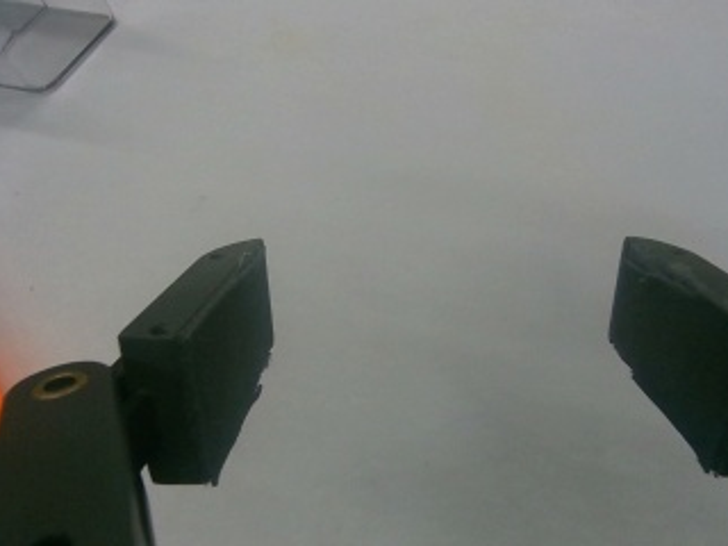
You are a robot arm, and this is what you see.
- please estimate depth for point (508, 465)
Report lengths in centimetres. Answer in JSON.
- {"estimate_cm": 13}
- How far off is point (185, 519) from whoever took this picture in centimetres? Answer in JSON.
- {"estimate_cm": 13}
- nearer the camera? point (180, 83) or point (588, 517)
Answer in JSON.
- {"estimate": "point (588, 517)"}
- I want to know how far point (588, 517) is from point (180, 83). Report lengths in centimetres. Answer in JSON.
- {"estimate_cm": 23}
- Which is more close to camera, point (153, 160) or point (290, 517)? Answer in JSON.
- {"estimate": "point (290, 517)"}
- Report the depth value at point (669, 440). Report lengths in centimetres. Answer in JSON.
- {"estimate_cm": 12}
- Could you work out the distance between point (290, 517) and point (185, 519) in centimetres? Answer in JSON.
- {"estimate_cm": 3}
